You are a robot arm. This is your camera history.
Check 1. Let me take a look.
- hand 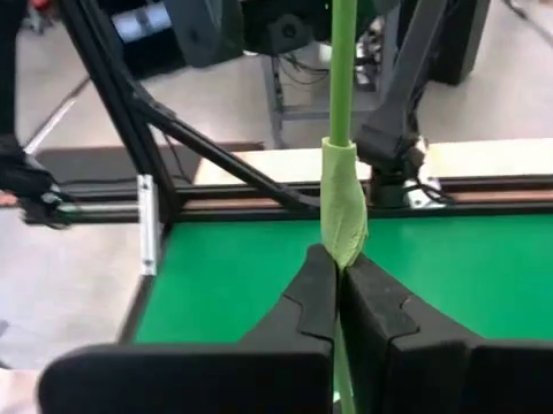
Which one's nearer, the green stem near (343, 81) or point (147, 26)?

The green stem near (343, 81).

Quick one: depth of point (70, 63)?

318.6 cm.

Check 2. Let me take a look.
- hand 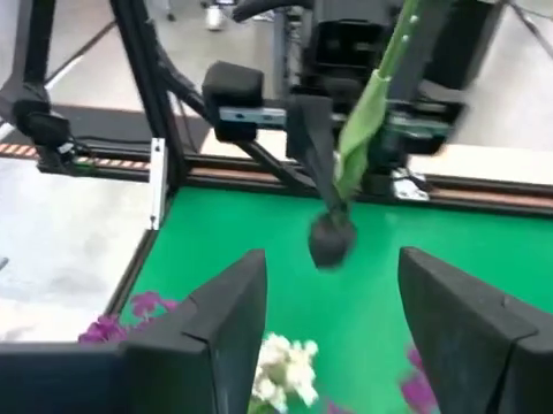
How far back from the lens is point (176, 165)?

66.4 cm.

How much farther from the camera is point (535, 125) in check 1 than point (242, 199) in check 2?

130.6 cm.

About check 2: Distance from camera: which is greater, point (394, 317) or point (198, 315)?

Point (394, 317).

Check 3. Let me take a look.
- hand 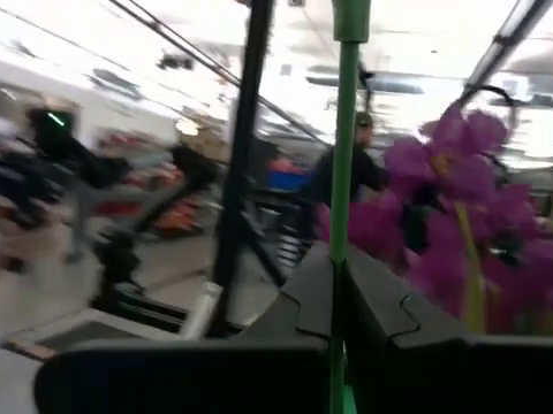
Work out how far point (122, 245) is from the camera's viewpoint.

72.2 cm.

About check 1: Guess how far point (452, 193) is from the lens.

58.9 cm.

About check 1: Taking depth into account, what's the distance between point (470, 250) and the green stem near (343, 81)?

52.1 cm.

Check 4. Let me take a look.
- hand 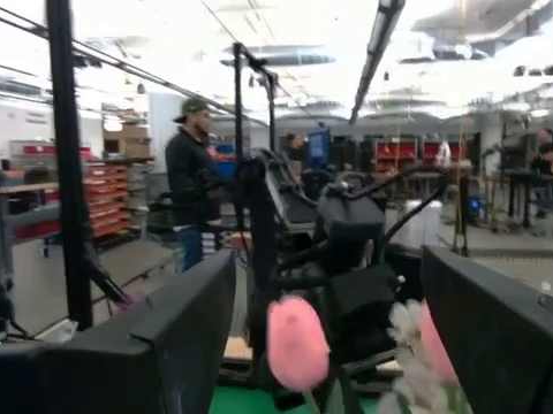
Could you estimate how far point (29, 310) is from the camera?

300.8 cm.

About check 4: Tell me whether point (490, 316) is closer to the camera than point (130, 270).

Yes.

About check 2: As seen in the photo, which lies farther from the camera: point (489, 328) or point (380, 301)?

Point (380, 301).

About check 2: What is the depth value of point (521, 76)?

250.8 cm.

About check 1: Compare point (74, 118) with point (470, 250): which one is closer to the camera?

Point (470, 250).

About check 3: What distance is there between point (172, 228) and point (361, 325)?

497.2 cm.

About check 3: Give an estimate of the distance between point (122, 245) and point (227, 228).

22.7 cm.

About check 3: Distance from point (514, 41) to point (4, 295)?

396.4 cm.

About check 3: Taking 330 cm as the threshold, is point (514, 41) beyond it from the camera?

No.

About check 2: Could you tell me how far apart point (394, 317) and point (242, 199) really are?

32.2 cm.

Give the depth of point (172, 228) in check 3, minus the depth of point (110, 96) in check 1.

437.9 cm.

